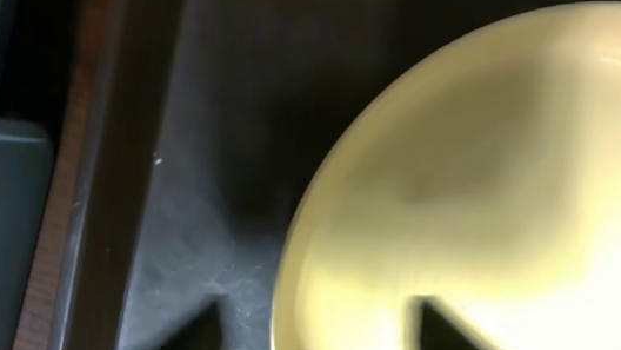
**Question:** Does the photo show a yellow plate? Write 1 for yes and 0 for no.
**Answer:** 1

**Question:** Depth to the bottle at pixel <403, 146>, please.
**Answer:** not in this picture

**Question:** If I'm looking through this camera, how far away is pixel <216, 292>?
**Answer:** 126 millimetres

